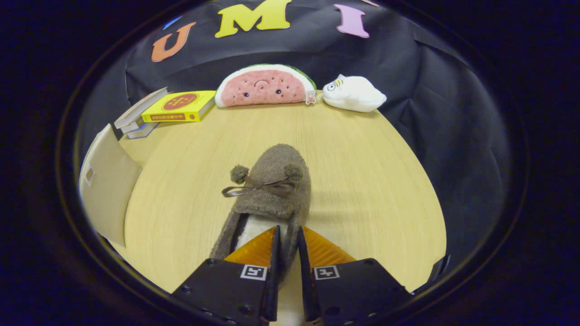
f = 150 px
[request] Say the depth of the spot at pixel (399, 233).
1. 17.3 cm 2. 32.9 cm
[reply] 1.
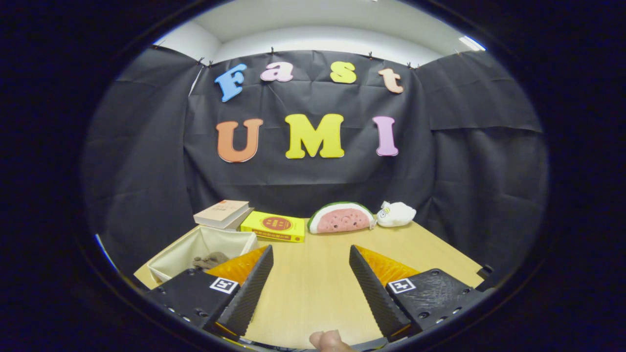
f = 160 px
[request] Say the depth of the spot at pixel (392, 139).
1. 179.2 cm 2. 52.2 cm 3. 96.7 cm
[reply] 3.
